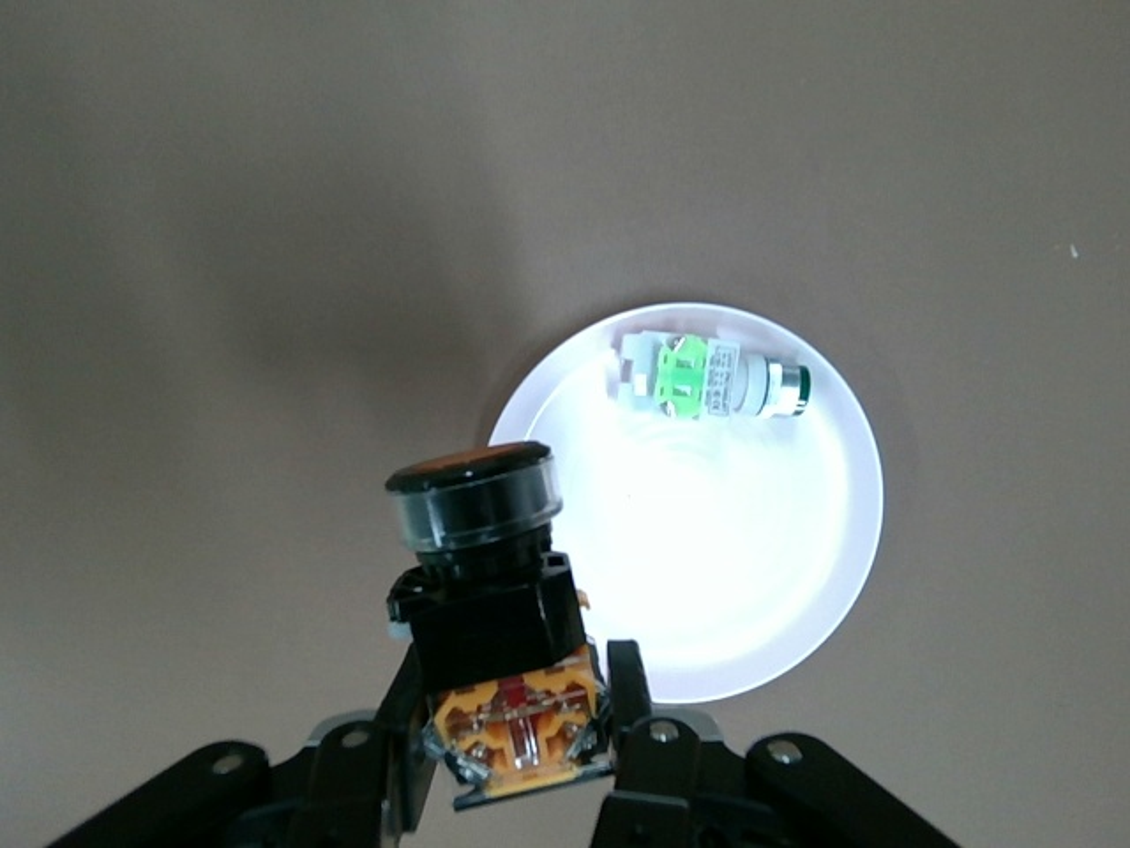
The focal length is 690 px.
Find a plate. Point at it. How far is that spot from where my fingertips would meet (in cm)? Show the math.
Where the fingertips would meet: at (524, 675), depth ≈ 16.4 cm
Plate: at (719, 537), depth ≈ 32.5 cm
Ahead = object depth − fingertip depth = 32.5 − 16.4 = 16.1 cm
Right of the fingertips ≈ 8.2 cm
Down from the fingertips ≈ -0.7 cm
Total distance = √(ahead² + right² + down²) = √(16.1² + 8.2² + (-0.7)²) = 18.1 cm
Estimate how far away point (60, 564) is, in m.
0.319
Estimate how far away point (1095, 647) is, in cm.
34.3
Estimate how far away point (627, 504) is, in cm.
32.2
